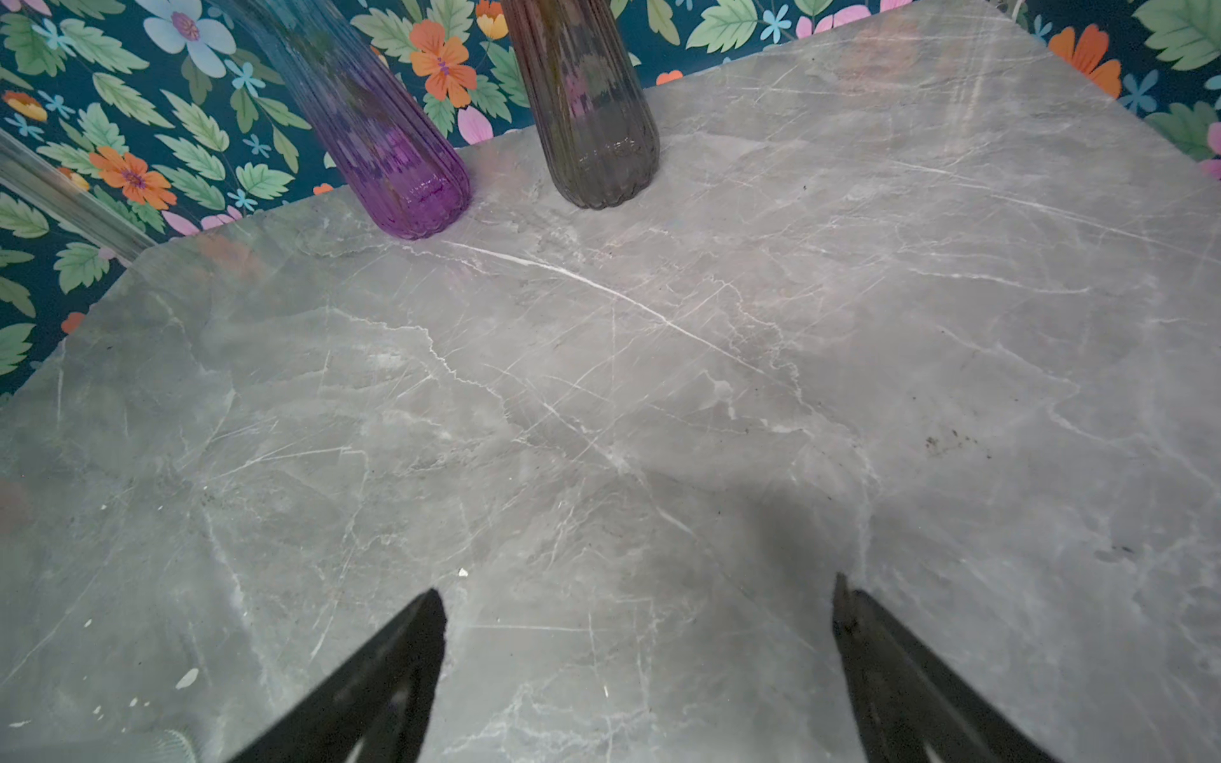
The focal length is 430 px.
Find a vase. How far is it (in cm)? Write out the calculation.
Position in the image: (595, 123)
Edge pixels: (533, 110), (637, 80)
Size in the image = √((637 − 533)² + (110 − 80)²) = 108 px
Actual size ≈ 8.6 cm
Distance = focal length × actual size / size in the image = 430 × 8.6 / 108 = 34.2 cm
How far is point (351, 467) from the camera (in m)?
0.30
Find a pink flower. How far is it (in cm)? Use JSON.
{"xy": [472, 123], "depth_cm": 55.0}
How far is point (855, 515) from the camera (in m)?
0.20
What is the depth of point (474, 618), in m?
0.23
